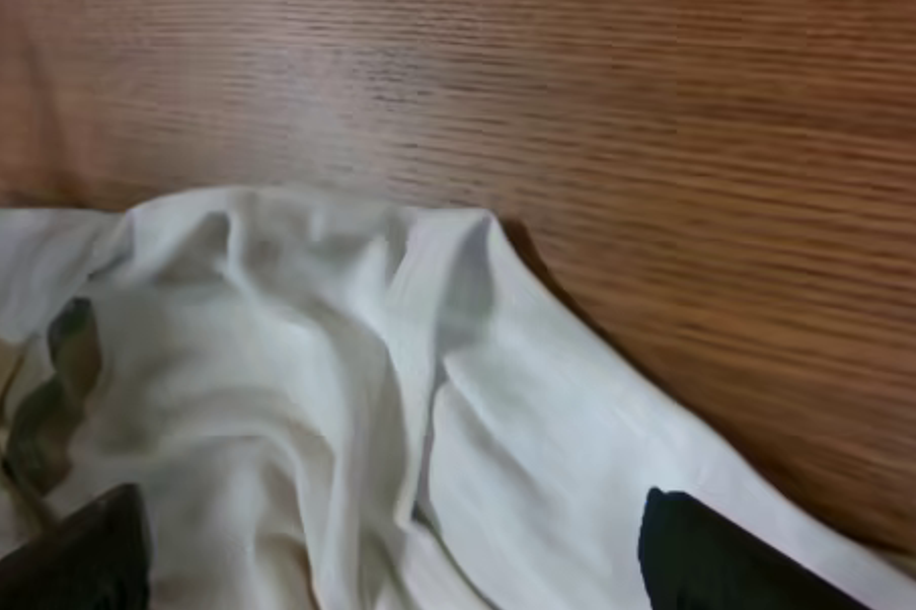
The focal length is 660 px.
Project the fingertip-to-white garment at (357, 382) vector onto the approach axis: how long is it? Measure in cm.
8.4 centimeters
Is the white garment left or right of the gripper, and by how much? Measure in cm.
1.5 centimeters left
